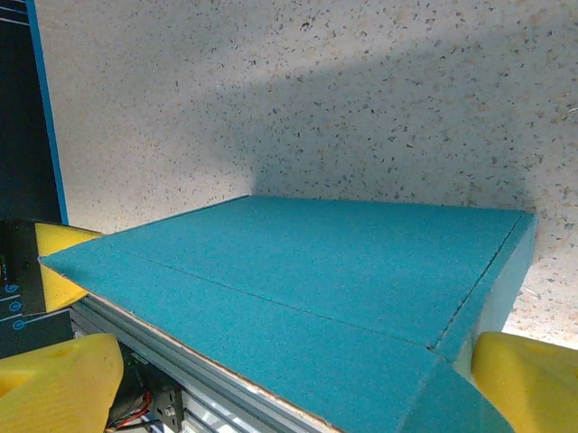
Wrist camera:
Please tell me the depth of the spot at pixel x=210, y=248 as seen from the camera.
160 millimetres, roughly.

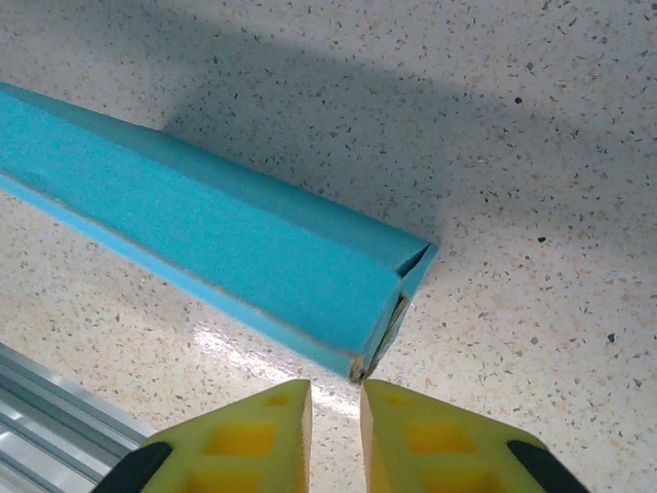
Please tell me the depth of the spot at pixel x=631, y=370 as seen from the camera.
199 millimetres, roughly.

